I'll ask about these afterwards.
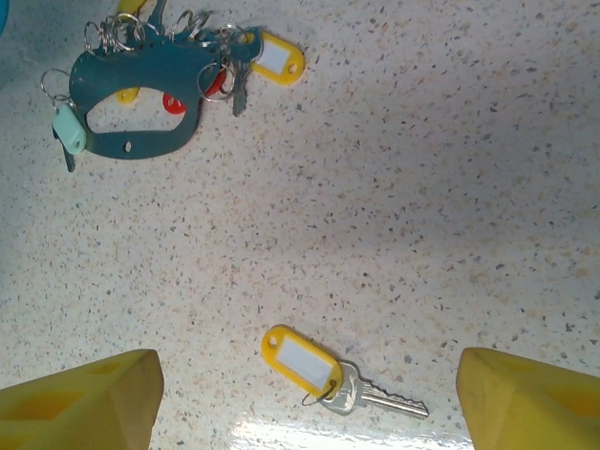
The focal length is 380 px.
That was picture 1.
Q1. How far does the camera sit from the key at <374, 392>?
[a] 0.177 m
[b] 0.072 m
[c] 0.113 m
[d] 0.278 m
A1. a

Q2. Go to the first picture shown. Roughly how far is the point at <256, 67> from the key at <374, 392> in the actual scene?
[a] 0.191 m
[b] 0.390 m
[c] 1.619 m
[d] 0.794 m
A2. a

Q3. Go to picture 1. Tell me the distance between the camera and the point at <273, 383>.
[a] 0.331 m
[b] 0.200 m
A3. b

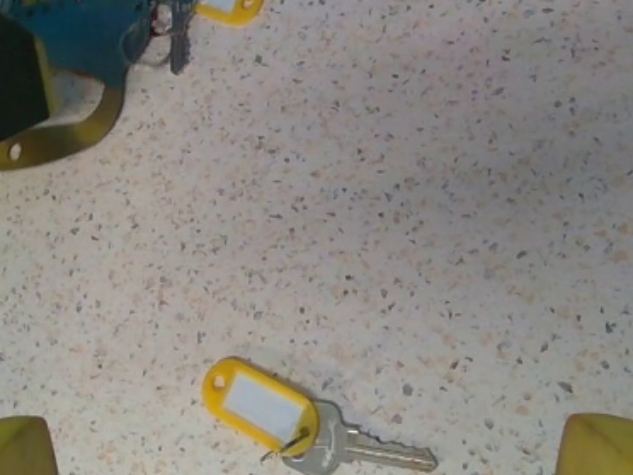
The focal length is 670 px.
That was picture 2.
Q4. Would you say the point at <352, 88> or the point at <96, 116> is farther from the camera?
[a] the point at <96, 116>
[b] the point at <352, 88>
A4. a

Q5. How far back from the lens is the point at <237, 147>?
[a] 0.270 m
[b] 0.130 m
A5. a

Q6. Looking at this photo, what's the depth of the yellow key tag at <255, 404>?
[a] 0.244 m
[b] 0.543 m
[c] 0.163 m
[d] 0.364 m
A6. a

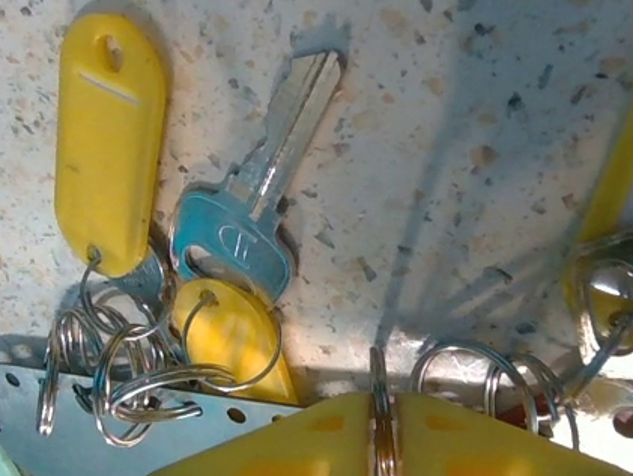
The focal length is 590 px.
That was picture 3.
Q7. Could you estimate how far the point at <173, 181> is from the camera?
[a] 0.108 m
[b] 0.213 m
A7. a

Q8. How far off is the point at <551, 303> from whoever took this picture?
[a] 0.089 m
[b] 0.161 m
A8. a

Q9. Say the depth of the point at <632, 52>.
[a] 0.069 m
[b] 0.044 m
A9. a

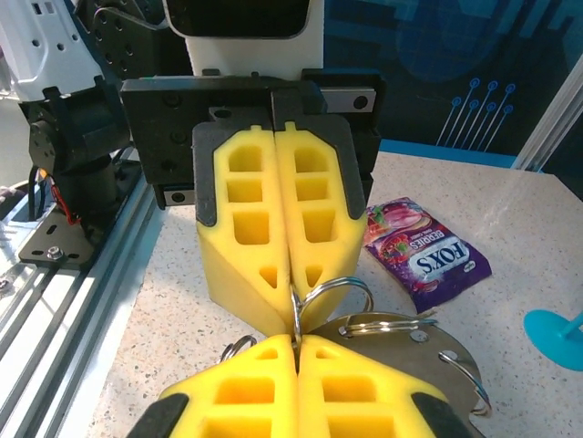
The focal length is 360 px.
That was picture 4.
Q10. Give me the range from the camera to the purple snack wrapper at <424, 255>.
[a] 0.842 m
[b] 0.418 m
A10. b

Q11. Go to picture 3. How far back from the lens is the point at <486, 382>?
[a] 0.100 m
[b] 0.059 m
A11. a

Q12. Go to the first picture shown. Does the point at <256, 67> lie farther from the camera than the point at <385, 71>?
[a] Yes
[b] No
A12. a

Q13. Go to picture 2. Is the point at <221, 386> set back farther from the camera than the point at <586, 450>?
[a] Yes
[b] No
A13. a

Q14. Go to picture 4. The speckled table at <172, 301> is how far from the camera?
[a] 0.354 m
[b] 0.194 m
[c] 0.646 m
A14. a

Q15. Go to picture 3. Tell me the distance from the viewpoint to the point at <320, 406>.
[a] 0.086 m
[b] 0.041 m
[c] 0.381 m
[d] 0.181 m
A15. a

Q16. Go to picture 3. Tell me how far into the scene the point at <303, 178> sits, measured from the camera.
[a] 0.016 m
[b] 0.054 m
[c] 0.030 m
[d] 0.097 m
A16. d

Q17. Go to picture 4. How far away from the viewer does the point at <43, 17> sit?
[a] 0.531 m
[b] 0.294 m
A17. b

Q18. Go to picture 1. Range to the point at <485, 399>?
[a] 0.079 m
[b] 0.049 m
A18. a

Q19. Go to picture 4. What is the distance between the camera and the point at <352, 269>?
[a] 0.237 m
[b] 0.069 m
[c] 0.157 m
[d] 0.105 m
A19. d

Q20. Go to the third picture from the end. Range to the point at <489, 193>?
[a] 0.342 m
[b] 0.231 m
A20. b

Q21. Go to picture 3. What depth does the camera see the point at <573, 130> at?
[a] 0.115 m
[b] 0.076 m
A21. b

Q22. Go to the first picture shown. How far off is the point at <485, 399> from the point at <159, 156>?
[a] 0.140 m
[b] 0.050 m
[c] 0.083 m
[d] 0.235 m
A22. d

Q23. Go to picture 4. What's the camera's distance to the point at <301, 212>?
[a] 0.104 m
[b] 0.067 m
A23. a

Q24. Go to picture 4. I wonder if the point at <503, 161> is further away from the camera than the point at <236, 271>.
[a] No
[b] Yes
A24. b

